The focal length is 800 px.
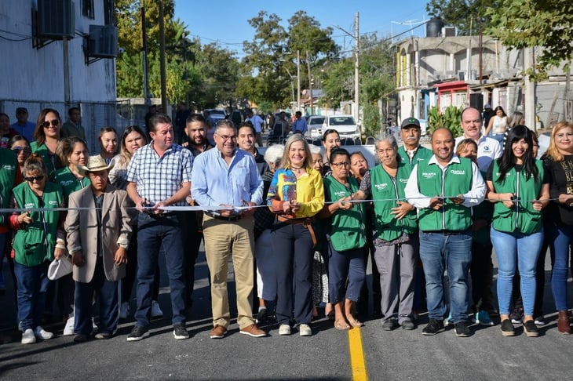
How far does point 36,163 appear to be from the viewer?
25.2ft

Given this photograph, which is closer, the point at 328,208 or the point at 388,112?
the point at 328,208

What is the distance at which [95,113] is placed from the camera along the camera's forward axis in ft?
85.9

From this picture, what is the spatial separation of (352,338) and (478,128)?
294cm

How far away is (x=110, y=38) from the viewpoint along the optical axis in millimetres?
29547

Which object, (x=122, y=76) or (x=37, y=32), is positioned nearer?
(x=37, y=32)

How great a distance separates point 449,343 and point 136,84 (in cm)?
5087

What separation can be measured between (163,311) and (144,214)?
1591mm

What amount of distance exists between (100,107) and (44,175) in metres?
20.0

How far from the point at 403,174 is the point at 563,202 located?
1.53m

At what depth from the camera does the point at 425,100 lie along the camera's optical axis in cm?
6231

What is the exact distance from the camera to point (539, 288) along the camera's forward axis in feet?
26.1

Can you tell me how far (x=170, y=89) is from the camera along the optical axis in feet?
196

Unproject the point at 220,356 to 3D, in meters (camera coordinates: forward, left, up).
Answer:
(7.09, 0.59, -1.47)

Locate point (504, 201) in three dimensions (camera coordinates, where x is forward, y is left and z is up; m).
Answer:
(7.57, -2.05, -0.10)

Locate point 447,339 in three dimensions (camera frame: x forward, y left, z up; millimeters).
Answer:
(7594, -1526, -1407)

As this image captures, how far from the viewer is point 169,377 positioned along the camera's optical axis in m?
6.49

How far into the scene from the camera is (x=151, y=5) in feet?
157

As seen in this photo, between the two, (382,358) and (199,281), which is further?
(199,281)

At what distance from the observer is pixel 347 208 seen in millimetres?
7887

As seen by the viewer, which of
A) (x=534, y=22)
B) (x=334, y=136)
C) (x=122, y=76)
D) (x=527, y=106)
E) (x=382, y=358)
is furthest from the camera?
(x=122, y=76)

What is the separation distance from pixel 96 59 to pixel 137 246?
77.9 feet

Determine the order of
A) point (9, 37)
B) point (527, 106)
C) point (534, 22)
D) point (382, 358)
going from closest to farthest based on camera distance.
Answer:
point (382, 358), point (534, 22), point (9, 37), point (527, 106)
